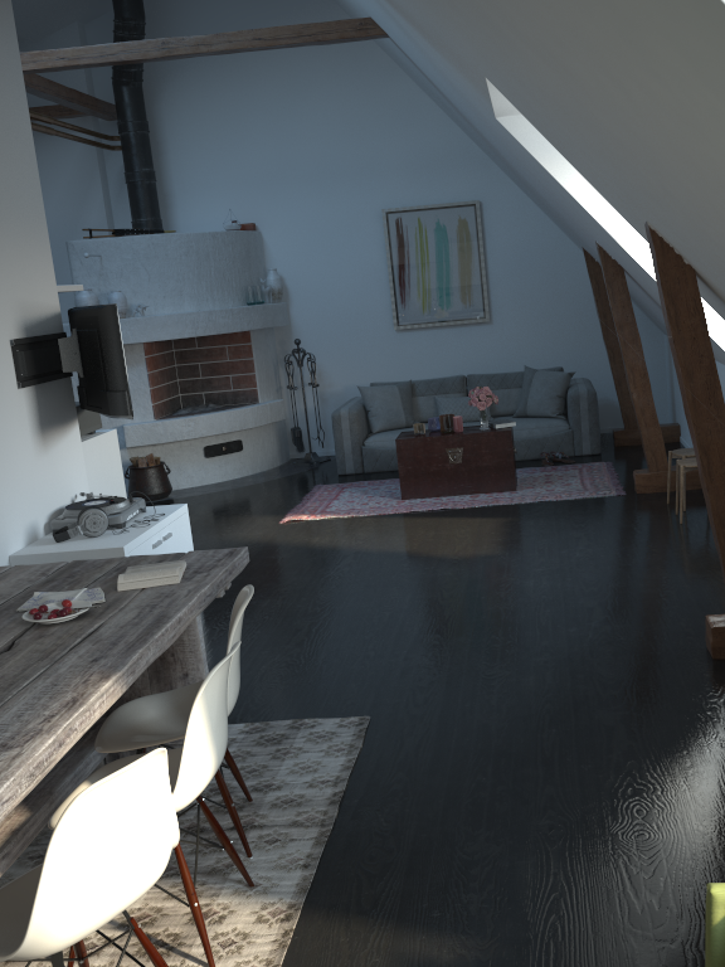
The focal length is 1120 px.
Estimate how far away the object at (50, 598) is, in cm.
367.7
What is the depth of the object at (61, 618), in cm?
347.9
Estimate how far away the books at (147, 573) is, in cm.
386.7
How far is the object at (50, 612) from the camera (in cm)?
346.7
